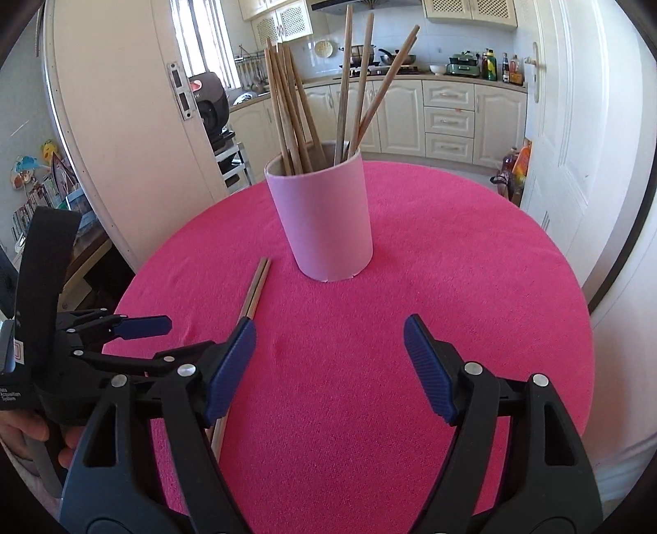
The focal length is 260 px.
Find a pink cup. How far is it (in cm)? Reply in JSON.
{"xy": [322, 210], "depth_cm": 18.4}
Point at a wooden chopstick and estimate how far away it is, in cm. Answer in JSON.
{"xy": [341, 150], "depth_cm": 19.1}
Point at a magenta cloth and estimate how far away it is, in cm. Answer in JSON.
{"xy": [336, 442], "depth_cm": 12.7}
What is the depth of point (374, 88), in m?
1.72
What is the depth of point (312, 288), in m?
0.23
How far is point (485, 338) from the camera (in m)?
0.16
